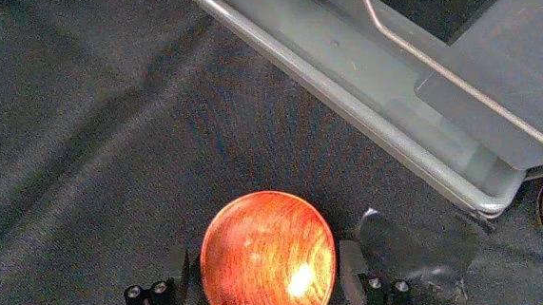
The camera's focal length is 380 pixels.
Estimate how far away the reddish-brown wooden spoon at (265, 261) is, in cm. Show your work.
Physical size: about 6.0 cm
Edge pixels: (201, 263), (335, 260)
Apparent size = sqrt((335 - 201)^2 + (263 - 260)^2) = 134 px
Depth = focal length * physical size / apparent size = 380 * 6.0 / 134 = 17.0 cm
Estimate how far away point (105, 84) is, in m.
0.216
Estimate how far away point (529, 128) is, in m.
0.124
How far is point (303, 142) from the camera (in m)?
0.205
